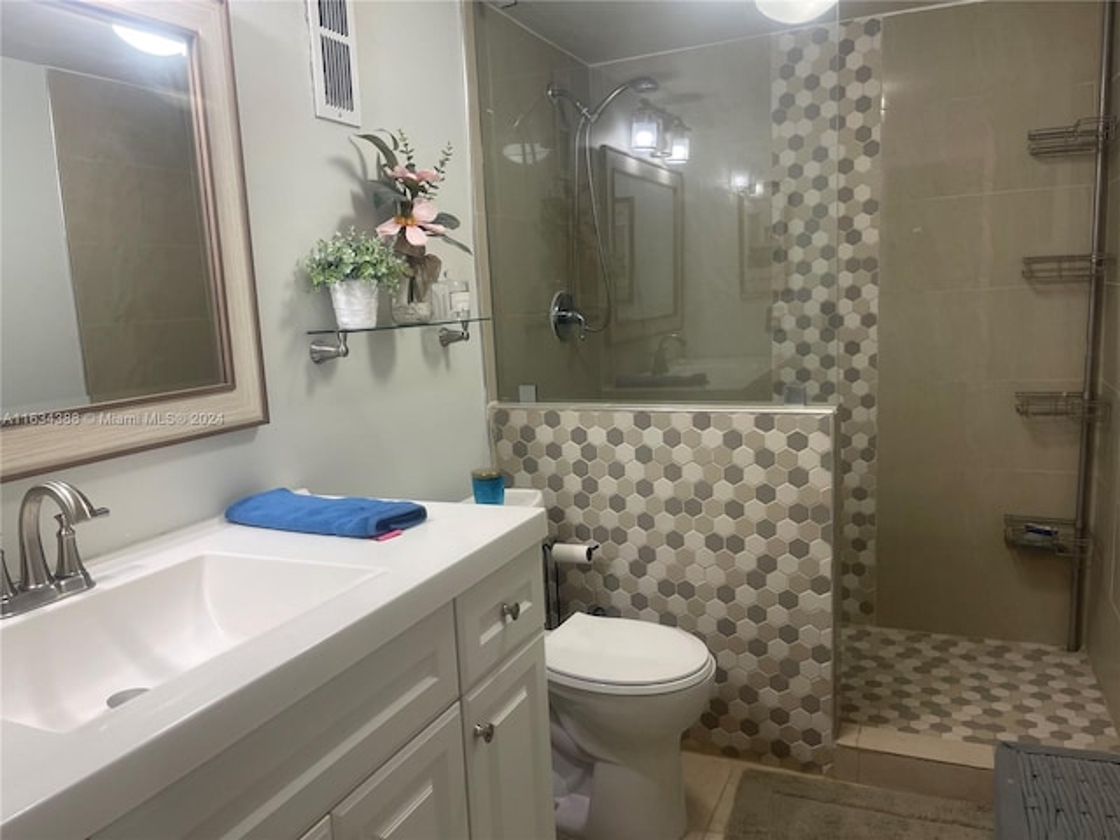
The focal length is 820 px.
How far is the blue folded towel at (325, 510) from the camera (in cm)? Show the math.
Endpoints: (229, 505), (420, 523)
True size ≈ 35.0 cm
Size in the image = sqrt((420 - 229)^2 + (523 - 505)^2) = 192 px
Depth = focal length * true size / size in the image = 820 * 35.0 / 192 = 149.5 cm
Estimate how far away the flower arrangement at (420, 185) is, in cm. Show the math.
Endpoints: (405, 134), (406, 246)
True size ≈ 26.7 cm
Size in the image = sqrt((406 - 405)^2 + (246 - 134)^2) = 112 px
Depth = focal length * true size / size in the image = 820 * 26.7 / 112 = 195.5 cm
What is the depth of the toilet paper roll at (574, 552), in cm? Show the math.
Endpoints: (550, 553), (596, 554)
True size ≈ 13.3 cm
Size in the image = sqrt((596 - 550)^2 + (554 - 553)^2) = 46 px
Depth = focal length * true size / size in the image = 820 * 13.3 / 46 = 237.1 cm
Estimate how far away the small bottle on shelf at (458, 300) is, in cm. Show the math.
Endpoints: (459, 280), (460, 319)
True size ≈ 10.3 cm
Size in the image = sqrt((460 - 459)^2 + (319 - 280)^2) = 39 px
Depth = focal length * true size / size in the image = 820 * 10.3 / 39 = 216.6 cm
